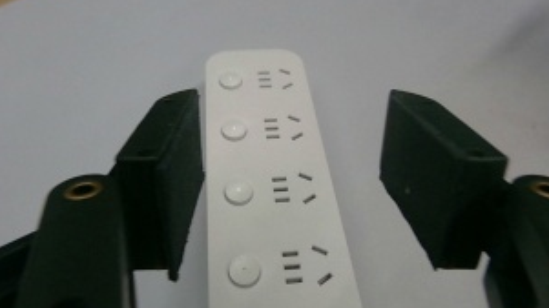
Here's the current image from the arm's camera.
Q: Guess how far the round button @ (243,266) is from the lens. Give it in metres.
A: Maybe 0.183 metres.
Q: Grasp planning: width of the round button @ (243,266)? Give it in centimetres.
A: I'd estimate 1.4 centimetres.
